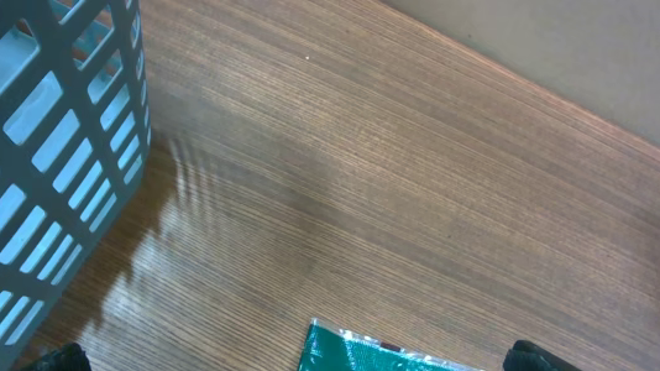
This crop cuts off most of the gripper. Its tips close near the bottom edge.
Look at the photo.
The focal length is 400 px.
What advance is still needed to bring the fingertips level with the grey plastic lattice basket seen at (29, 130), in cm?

~7.3 centimeters

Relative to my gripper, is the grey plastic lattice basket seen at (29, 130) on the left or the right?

left

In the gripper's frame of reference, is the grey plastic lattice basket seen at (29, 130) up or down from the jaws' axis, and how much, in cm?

3.9 centimeters up

